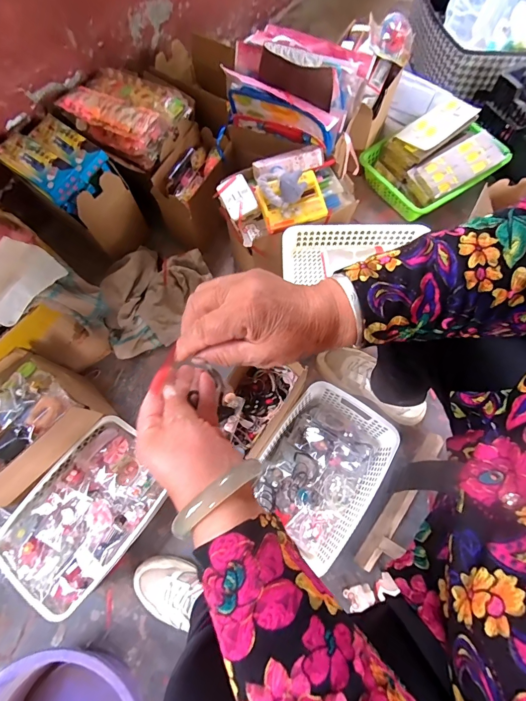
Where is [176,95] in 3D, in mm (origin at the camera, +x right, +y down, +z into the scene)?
(-194, -570, 809)

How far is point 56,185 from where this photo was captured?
707mm

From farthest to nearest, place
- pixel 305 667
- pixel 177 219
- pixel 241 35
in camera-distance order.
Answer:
pixel 241 35 → pixel 177 219 → pixel 305 667

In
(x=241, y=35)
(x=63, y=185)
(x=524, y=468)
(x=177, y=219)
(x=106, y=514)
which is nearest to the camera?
(x=524, y=468)

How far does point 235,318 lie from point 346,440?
0.528 metres

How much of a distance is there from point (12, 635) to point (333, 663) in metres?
0.741

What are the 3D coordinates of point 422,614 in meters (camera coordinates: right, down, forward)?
(0.149, 0.247, 0.339)

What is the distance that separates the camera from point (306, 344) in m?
0.268

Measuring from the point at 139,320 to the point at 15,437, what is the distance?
33.0cm

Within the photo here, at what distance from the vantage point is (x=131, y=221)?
0.865 meters

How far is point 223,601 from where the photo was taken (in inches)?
8.64

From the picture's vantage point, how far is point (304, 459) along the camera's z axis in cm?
70.6

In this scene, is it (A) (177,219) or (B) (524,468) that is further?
(A) (177,219)

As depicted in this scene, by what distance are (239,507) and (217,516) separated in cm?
1.6

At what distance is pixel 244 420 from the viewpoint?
0.691m

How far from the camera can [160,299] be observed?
816 millimetres

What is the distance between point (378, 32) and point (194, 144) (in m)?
0.482

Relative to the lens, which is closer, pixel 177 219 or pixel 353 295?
pixel 353 295

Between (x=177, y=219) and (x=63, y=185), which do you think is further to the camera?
(x=177, y=219)

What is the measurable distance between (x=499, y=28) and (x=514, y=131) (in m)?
0.340

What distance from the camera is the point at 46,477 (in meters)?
0.671

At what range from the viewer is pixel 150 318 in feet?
2.699

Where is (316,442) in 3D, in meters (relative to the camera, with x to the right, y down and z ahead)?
(0.105, 0.180, 0.706)
